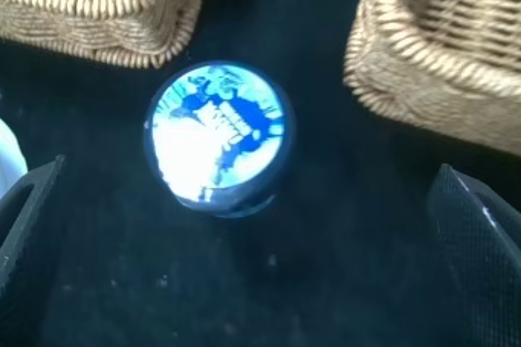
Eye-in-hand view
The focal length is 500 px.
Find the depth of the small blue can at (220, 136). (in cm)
15 centimetres
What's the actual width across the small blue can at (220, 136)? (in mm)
44 millimetres
